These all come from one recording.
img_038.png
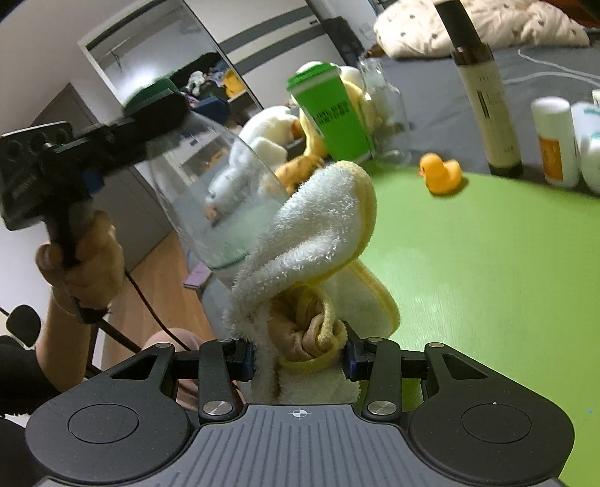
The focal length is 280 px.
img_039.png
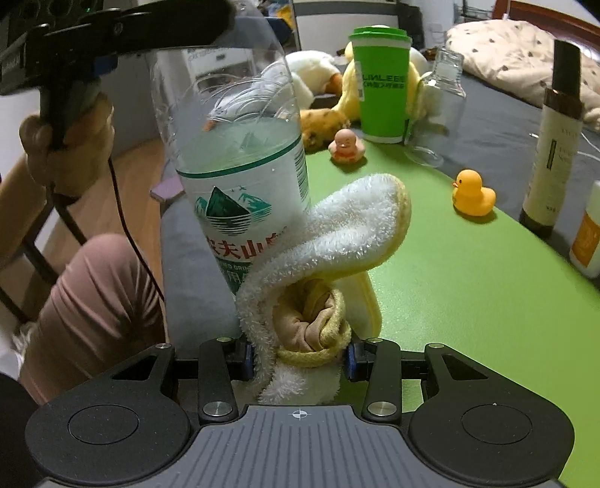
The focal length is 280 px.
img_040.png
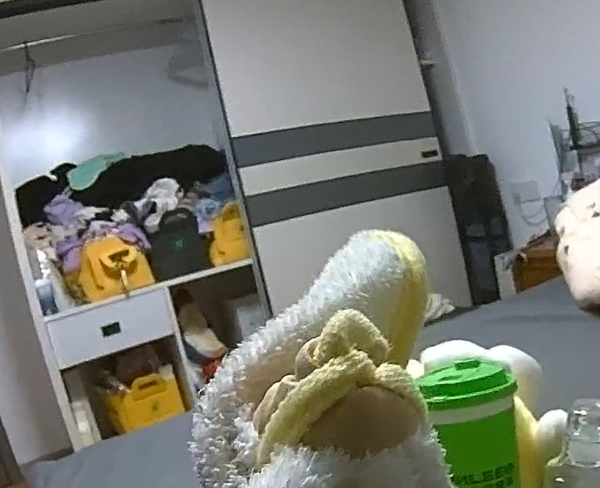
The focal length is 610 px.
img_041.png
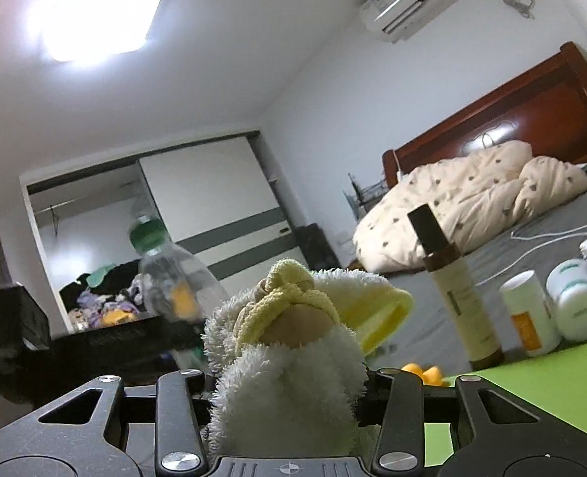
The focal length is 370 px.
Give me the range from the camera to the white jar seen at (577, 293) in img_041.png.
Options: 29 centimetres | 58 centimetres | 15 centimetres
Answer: 29 centimetres
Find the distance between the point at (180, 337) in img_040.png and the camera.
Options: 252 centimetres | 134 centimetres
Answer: 252 centimetres
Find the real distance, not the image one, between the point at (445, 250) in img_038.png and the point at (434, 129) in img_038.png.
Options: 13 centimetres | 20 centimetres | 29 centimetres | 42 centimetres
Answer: 29 centimetres
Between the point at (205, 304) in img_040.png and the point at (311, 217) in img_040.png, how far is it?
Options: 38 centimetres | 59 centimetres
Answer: 59 centimetres
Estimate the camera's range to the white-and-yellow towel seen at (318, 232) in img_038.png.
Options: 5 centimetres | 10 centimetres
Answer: 10 centimetres
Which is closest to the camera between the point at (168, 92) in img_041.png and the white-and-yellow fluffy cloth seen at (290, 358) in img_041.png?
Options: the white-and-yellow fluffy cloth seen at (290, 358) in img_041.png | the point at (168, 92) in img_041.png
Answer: the white-and-yellow fluffy cloth seen at (290, 358) in img_041.png
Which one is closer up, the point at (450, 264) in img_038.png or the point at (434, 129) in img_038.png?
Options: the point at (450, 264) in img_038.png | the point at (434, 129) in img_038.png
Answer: the point at (450, 264) in img_038.png
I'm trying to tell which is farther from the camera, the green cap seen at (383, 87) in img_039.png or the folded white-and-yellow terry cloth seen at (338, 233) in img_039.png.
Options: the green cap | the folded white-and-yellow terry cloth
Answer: the green cap
